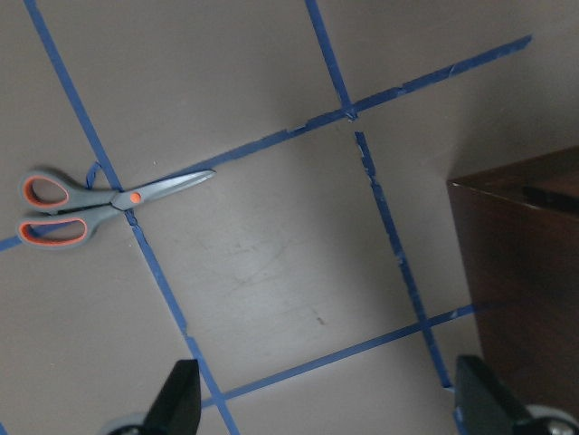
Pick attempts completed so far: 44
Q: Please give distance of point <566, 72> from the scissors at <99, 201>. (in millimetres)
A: 476 mm
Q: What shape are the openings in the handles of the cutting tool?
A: Rounded ovals
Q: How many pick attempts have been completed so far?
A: 44 pick attempts have been completed so far.
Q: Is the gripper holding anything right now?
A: No, the gripper doesn't appear to be holding anything.
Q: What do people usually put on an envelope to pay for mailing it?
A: A postage stamp
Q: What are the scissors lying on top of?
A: The scissors are lying across blue tape lines on the grey surface.
